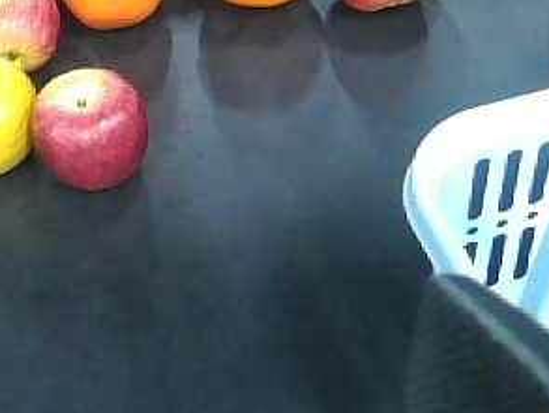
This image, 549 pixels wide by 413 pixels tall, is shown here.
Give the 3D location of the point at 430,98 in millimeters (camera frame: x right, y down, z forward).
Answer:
(106, -76, 664)

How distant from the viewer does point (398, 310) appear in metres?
0.56

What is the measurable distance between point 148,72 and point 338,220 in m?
0.19

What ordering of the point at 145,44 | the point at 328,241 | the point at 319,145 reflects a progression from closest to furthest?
the point at 328,241, the point at 319,145, the point at 145,44

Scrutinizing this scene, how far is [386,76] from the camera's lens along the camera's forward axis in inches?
26.77

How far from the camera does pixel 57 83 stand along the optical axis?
59.4 cm

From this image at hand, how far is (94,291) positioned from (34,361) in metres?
0.06

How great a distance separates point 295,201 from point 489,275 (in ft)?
0.43

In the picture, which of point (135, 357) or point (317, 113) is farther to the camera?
point (317, 113)

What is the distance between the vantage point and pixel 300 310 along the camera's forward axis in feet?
1.84

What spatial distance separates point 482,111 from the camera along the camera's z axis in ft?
1.49

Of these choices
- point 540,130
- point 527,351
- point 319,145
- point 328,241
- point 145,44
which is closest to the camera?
point 527,351

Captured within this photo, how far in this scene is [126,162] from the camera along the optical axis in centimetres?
59.1

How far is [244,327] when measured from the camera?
554mm

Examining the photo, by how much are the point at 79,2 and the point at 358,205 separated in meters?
0.26

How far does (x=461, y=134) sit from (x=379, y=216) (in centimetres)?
16.2

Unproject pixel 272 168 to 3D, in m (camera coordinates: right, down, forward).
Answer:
(-0.001, -0.026, 0.629)

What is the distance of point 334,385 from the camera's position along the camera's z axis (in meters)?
0.53

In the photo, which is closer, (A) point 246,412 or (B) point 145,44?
(A) point 246,412

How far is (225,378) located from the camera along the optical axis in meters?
0.54

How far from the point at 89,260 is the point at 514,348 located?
49.8cm

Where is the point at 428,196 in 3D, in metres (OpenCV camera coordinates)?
(0.065, -0.005, 0.416)

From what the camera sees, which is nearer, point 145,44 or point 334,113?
point 334,113
